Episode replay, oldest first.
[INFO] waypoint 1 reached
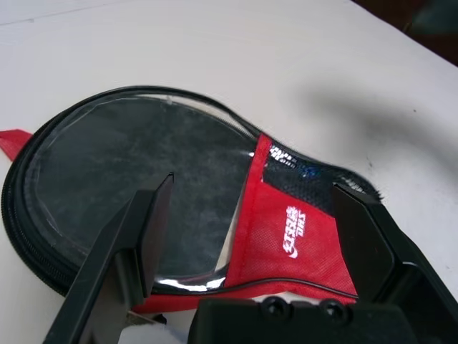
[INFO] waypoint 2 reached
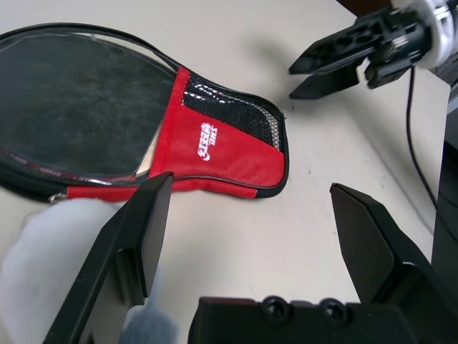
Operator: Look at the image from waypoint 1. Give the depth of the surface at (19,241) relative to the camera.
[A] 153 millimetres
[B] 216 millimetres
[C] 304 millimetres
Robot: A
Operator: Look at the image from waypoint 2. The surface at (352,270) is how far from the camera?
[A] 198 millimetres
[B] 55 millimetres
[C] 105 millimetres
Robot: C
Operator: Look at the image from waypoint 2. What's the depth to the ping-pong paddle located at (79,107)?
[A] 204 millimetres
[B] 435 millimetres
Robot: A
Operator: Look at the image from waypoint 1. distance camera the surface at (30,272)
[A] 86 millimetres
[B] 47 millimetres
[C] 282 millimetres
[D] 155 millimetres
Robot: D
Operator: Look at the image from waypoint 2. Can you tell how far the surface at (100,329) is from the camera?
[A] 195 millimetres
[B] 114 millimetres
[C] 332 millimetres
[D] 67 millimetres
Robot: D
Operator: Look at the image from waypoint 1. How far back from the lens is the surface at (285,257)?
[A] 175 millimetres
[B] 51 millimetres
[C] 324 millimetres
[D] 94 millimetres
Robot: A
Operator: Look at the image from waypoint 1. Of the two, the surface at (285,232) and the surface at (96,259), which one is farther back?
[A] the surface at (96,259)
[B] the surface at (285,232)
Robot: B
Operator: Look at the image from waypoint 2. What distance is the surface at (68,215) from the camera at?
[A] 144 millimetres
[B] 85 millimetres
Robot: A
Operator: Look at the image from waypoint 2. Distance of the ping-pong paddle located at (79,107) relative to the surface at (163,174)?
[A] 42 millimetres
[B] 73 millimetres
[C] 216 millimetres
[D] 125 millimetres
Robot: D
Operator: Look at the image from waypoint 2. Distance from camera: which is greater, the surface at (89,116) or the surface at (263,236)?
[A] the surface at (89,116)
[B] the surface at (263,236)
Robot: B
